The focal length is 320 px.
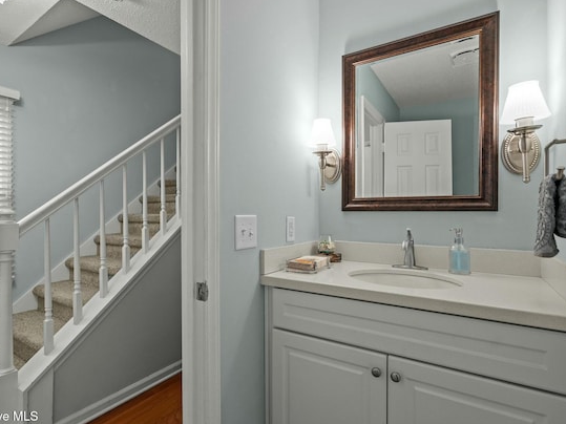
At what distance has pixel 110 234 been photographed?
3.09 meters

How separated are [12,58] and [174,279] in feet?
6.99

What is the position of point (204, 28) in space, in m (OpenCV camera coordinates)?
(-0.27, -0.62, 1.07)

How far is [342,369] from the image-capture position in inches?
44.8

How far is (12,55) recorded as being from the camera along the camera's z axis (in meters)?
2.44

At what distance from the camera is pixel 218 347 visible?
111 cm

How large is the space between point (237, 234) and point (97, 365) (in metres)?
1.40

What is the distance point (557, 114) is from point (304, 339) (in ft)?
4.02

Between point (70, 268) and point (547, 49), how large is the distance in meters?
3.42

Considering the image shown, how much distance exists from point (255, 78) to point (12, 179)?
2.29 metres

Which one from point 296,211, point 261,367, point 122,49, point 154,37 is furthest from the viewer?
point 122,49

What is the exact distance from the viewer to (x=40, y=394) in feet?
5.25

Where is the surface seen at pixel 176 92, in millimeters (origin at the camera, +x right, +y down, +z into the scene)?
(-1248, -1400, 3731)

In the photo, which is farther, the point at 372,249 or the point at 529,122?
the point at 372,249

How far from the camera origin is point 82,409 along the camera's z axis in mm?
1777

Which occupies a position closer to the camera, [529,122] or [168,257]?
[529,122]

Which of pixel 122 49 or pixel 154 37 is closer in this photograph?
pixel 154 37

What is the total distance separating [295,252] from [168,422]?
1259 millimetres

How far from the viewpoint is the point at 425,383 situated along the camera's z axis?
99 cm

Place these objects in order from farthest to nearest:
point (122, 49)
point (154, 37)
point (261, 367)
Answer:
point (122, 49) > point (154, 37) > point (261, 367)

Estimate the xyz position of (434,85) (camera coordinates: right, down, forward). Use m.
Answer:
(0.71, -0.60, 1.52)

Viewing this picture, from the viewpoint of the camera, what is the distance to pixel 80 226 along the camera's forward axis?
2.82 meters

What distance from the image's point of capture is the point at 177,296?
2.34 m
